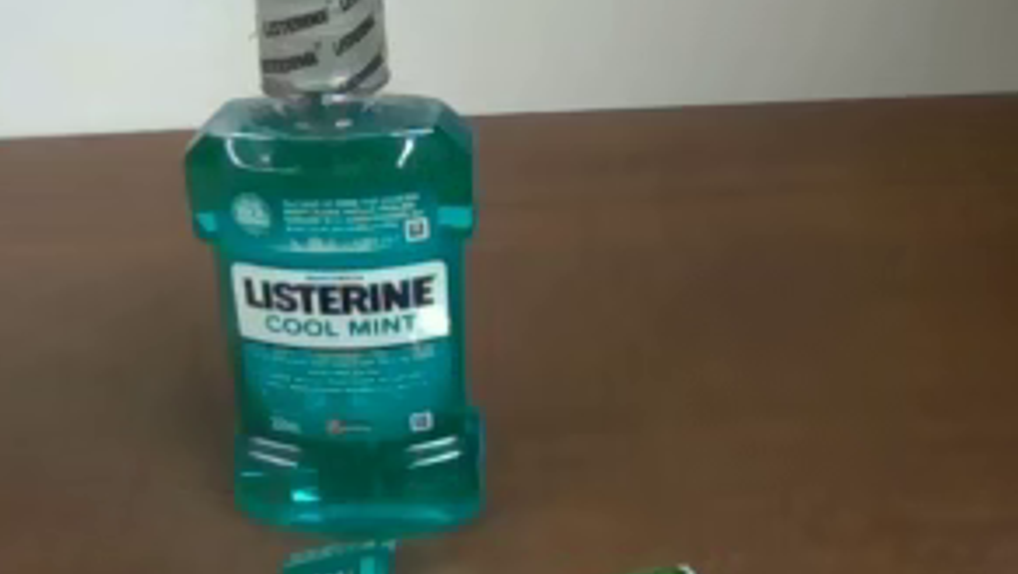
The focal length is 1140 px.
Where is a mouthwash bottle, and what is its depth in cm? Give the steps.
Location: (330, 166)
Edges: (209, 243), (472, 236)
Size in pixels = √((472 − 209)² + (243 − 236)²) = 263 px
True size ≈ 7.3 cm
Distance from the camera = focal length × true size ÷ size in pixels = 1140 × 7.3 ÷ 263 = 31.6 cm
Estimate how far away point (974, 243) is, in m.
0.500
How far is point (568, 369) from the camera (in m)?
0.426
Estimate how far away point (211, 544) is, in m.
0.351
